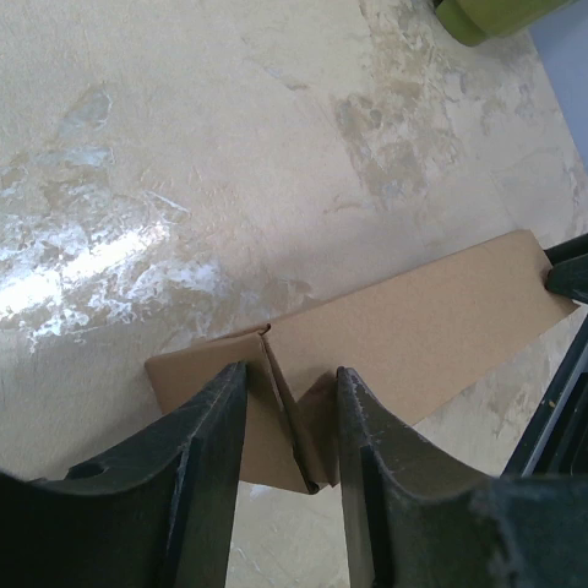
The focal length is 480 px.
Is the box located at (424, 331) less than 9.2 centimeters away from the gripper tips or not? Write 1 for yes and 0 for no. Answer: 1
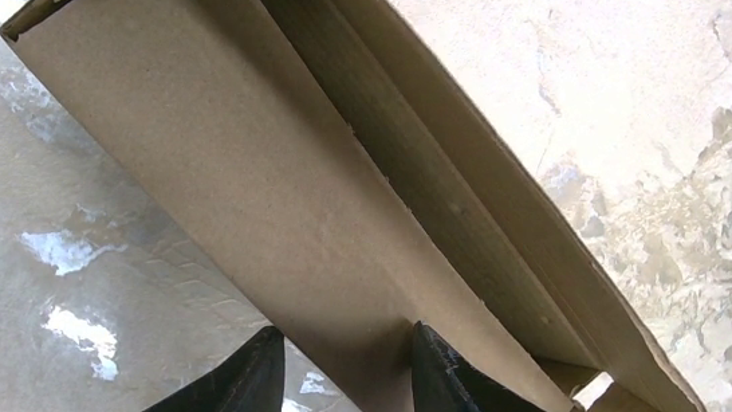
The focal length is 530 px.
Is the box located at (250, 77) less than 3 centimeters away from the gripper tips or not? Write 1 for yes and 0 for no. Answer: 0
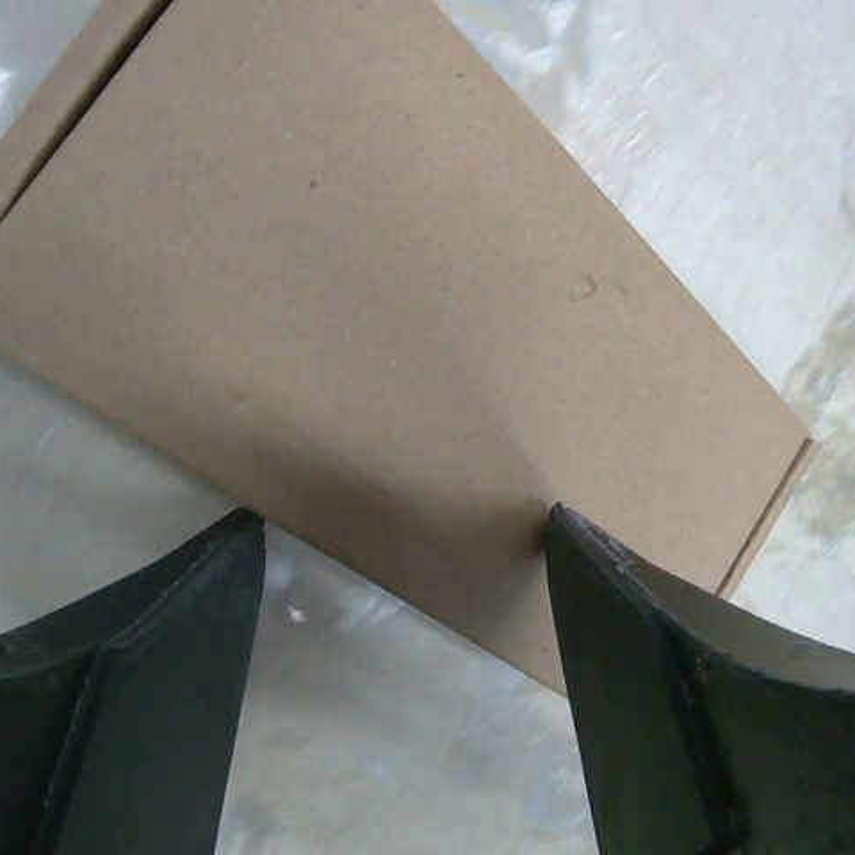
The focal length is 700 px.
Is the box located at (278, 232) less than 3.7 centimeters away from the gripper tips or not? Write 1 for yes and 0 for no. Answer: 0
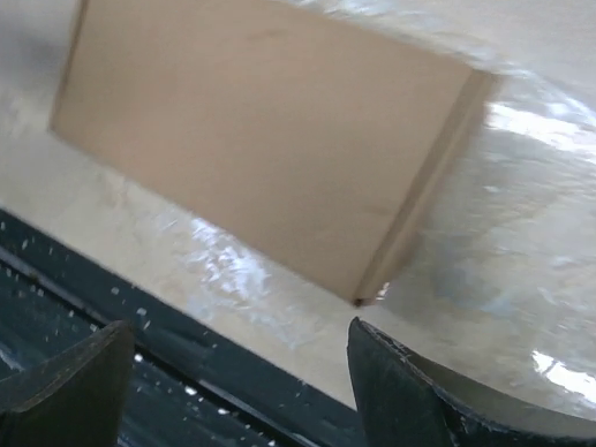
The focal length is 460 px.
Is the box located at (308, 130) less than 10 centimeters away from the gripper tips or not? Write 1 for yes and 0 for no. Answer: 1
